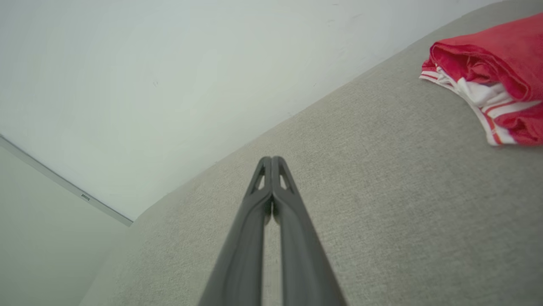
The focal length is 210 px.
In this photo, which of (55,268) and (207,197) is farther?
(55,268)

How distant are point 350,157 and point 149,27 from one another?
1.985 feet

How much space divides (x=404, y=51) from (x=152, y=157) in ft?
2.75

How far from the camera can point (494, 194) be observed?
14.3 centimetres

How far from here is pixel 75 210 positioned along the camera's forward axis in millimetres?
885

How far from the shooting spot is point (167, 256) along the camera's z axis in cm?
35.0

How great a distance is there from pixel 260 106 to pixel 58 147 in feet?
2.81

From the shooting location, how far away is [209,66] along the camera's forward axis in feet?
1.91

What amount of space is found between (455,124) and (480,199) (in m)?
0.08

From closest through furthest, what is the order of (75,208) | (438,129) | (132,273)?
(438,129), (132,273), (75,208)

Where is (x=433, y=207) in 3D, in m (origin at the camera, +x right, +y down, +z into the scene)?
(0.131, 0.045, 0.162)

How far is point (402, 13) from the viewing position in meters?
0.47

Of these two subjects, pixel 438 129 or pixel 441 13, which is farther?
pixel 441 13

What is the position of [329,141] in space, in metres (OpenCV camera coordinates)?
(0.085, -0.013, 0.295)

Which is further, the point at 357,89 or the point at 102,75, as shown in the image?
the point at 102,75

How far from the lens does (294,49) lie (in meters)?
0.54

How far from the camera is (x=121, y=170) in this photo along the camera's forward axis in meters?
0.85

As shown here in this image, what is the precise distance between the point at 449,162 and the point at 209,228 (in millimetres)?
317

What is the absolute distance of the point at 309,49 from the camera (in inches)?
21.02

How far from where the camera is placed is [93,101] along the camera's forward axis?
675 mm

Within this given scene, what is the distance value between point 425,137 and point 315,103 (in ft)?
0.84

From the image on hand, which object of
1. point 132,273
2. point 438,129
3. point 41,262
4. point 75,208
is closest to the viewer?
point 438,129

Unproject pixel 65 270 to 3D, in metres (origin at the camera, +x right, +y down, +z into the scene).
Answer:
(-0.822, 0.478, 0.782)
